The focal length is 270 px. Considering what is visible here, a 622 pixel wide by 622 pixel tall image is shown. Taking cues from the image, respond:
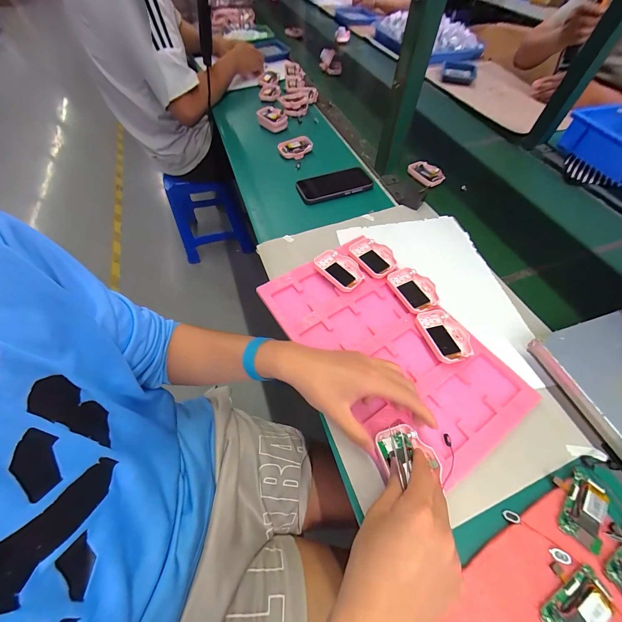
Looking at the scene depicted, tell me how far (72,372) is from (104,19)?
0.924m

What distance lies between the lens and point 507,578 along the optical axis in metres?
0.270

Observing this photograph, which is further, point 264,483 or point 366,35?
point 366,35

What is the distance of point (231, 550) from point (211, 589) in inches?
1.72

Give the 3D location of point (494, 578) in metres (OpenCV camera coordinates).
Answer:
(0.182, 0.265, 0.270)

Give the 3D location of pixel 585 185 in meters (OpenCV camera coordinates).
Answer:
(0.661, -0.303, 0.655)

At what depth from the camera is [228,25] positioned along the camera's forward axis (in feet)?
3.852

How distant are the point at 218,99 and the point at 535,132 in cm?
94.1

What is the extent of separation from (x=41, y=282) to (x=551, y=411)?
573mm

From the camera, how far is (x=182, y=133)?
936 mm

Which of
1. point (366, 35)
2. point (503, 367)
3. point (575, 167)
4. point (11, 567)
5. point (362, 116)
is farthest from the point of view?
point (366, 35)

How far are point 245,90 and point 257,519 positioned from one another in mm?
1106

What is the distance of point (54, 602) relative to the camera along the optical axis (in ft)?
0.653

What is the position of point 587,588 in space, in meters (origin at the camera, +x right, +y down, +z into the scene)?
(0.263, 0.264, 0.259)

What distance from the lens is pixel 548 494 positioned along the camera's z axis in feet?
0.999

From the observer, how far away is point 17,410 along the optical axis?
190 mm

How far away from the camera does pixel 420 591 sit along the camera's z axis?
7.90 inches

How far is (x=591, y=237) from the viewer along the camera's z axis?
0.679 metres

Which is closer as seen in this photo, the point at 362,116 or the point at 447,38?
the point at 362,116

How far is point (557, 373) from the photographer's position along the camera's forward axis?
0.353 meters

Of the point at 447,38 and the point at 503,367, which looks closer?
the point at 503,367

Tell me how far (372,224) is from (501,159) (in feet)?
1.730

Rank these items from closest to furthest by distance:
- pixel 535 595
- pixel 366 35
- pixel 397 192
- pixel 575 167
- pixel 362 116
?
pixel 535 595 < pixel 397 192 < pixel 575 167 < pixel 362 116 < pixel 366 35
